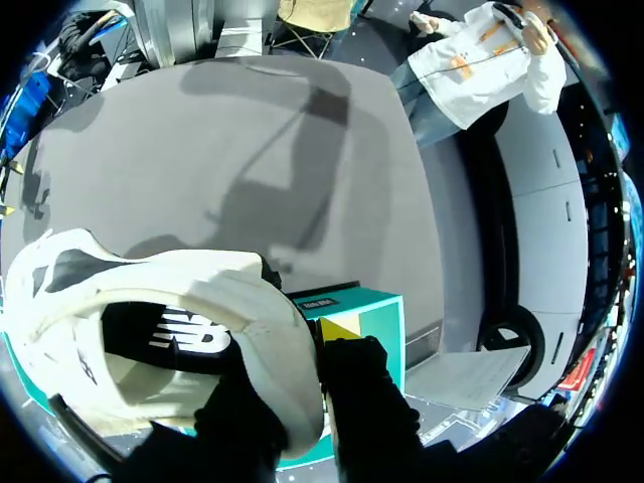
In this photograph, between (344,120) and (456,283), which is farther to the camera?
(456,283)

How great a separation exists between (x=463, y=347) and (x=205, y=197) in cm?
242.3

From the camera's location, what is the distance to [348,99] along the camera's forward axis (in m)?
0.464

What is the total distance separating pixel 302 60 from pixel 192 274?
634 millimetres

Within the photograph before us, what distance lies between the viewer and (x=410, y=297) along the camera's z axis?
464 mm

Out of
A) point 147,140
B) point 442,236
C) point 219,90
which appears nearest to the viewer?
point 147,140

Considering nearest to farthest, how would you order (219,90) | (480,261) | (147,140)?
(147,140), (219,90), (480,261)

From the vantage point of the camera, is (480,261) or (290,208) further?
(480,261)

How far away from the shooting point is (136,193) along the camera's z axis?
30.4 cm

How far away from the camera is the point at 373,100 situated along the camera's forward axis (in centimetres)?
49.1

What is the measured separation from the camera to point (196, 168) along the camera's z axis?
34.7cm

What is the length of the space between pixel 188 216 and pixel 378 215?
388 mm

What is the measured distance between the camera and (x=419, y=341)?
0.468 metres

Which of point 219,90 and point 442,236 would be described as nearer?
point 219,90

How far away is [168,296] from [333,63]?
68.6 cm

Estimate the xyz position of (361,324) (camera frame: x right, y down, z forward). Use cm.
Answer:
(9.6, 17.1, 40.7)

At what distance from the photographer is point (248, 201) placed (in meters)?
0.374

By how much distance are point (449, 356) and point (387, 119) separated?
26.46 inches

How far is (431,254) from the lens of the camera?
0.498m

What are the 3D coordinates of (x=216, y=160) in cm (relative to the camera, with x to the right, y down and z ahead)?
(-18.9, -15.5, 36.0)

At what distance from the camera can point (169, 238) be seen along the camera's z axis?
324 mm

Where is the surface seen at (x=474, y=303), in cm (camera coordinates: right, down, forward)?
(162.2, 63.5, 165.2)

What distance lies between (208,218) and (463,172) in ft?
7.685
